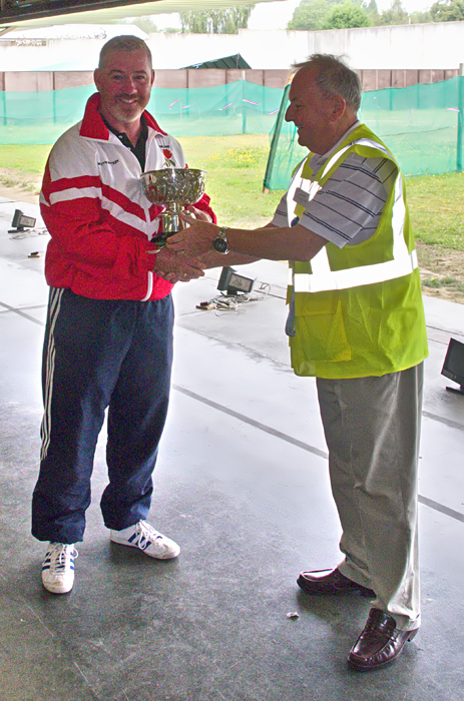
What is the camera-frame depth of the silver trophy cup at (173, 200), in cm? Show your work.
Edge pixels: (162, 169), (162, 246)
Real span across the view ≈ 24.8 cm
Span in pixels = 246 − 169 = 77 px
Focal length ≈ 750 px
Distance from the camera = focal length × real span / span in pixels = 750 × 24.8 / 77 = 241.6 cm
